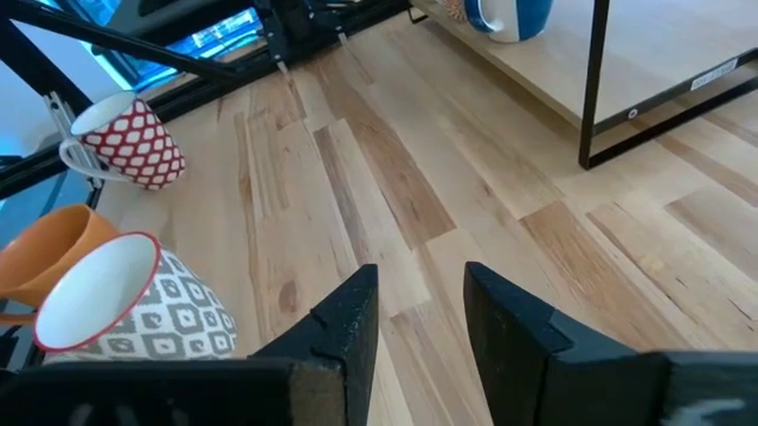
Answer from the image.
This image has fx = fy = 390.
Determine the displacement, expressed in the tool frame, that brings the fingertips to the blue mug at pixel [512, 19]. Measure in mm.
109 to the right / 101 up / 312 forward
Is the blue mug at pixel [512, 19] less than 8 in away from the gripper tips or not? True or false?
false
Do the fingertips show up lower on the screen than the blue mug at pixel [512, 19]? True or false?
true
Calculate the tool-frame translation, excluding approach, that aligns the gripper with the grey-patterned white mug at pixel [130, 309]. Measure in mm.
159 to the left / 74 down
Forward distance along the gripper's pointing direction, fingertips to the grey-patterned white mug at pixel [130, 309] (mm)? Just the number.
92
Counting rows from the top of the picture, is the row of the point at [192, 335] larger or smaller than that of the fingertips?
larger
